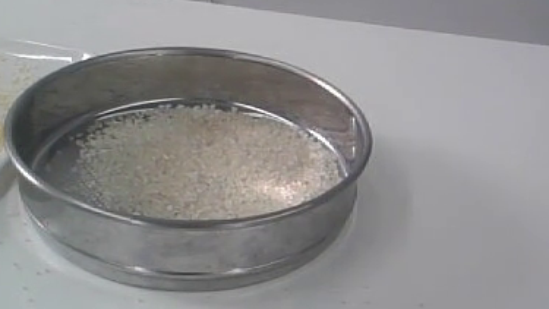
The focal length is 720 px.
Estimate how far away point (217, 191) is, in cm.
43.2
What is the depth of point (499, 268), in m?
0.41
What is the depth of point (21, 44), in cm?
57.1
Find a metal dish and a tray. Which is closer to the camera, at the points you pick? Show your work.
Metal dish: at (163, 254), depth: about 35.0 cm
Tray: at (19, 63), depth: about 55.3 cm
Comparison: 35.0 < 55.3
Closer to the camera: metal dish
